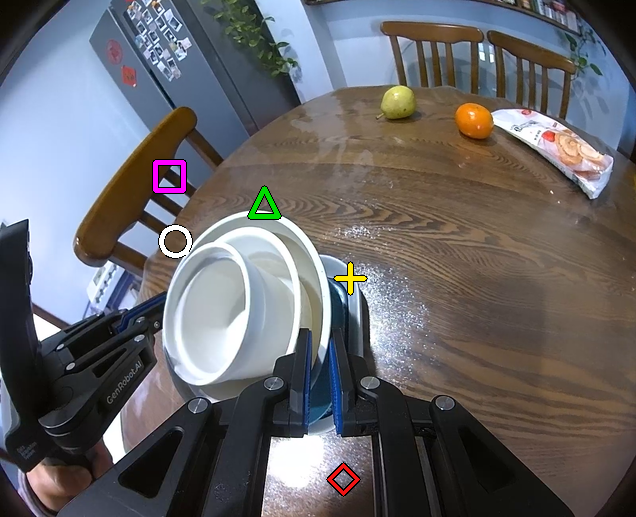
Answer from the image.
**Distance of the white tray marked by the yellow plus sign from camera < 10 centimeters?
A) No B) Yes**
A

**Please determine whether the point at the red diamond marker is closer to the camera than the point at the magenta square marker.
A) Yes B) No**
A

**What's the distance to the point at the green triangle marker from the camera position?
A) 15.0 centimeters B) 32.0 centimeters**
B

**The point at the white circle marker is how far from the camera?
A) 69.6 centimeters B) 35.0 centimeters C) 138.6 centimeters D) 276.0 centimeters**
B

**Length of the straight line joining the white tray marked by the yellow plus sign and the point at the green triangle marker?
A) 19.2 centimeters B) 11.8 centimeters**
A

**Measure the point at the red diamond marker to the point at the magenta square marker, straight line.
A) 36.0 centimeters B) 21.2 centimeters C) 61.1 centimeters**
C

